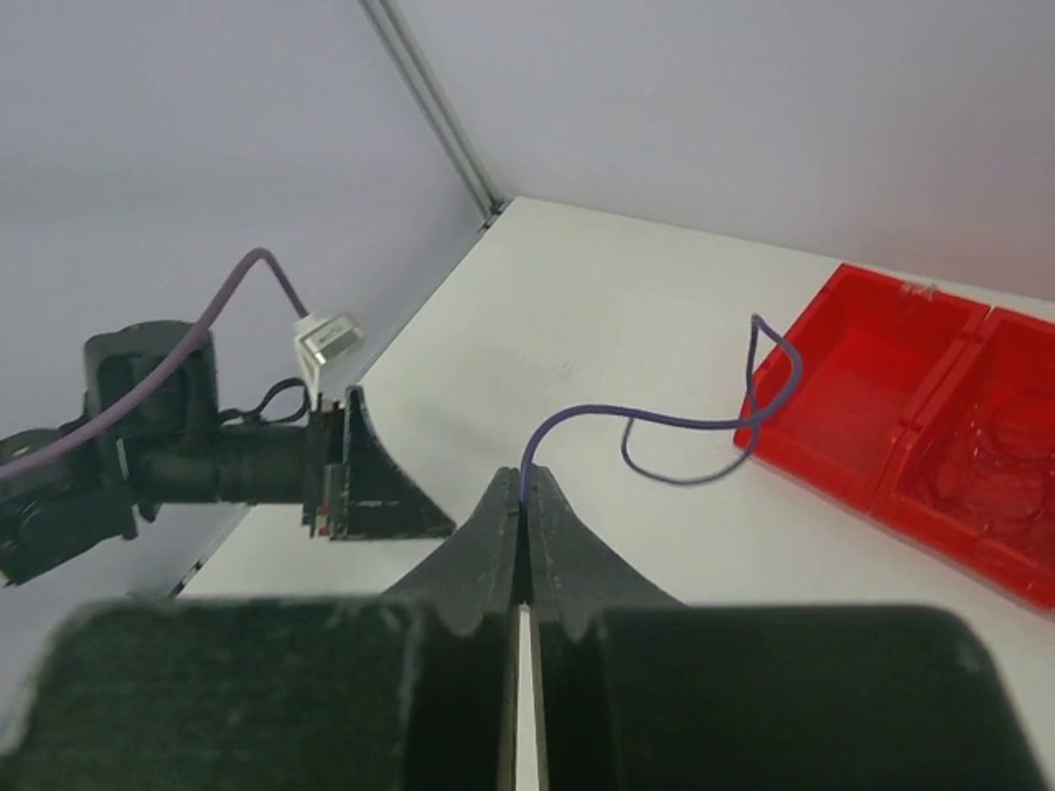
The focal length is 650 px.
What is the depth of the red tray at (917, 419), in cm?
50.0
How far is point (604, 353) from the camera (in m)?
0.704
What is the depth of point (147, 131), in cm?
64.1
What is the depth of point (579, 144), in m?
0.757
